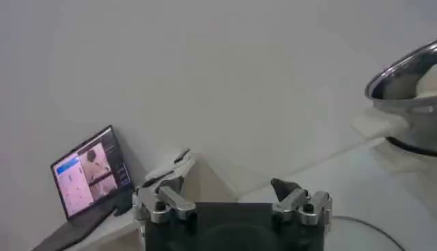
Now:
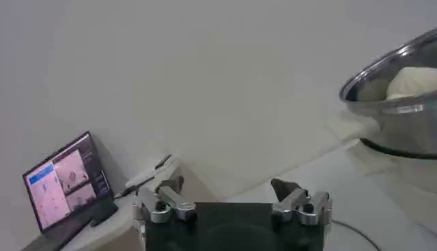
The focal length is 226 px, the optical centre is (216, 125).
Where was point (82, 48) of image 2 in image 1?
[106, 45]
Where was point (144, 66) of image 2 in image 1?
[165, 62]
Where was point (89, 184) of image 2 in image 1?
[111, 176]
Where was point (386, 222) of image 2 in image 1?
[412, 222]
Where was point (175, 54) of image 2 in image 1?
[195, 50]
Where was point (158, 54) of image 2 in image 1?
[179, 50]
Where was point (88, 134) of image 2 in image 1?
[110, 127]
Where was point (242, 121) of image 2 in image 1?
[261, 117]
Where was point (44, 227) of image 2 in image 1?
[69, 214]
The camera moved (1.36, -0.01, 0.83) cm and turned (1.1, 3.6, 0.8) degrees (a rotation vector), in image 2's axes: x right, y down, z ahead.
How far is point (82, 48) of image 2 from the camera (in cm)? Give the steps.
Match in image 1: (106, 45)
Lens distortion: small
Without the rotation = (106, 45) rotated by (-1.1, -3.6, -0.8) degrees = (88, 49)
Parallax in x = 88 - 82 = 6 px, too small to triangulate
Depth ≈ 72.7 cm
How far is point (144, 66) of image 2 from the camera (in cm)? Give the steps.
Match in image 1: (165, 62)
Lens distortion: small
Without the rotation = (165, 62) rotated by (-1.1, -3.6, -0.8) degrees = (149, 66)
Parallax in x = 149 - 144 = 5 px, too small to triangulate
Depth ≈ 70.6 cm
